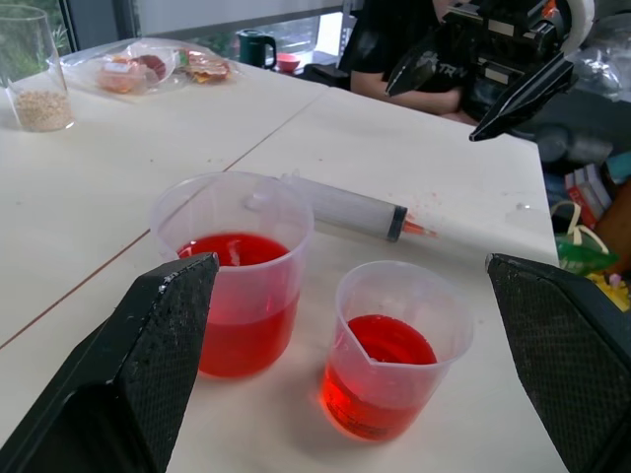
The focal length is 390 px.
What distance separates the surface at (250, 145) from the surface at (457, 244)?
I get 28.8 cm.
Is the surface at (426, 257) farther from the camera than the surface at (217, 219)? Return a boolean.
true
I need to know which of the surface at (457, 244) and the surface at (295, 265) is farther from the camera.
Probably the surface at (457, 244).
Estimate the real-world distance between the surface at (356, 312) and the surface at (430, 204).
It comes to 25.0 cm.
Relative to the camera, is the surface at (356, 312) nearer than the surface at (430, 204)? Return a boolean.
true
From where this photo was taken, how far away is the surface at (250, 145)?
Its depth is about 51.3 cm.
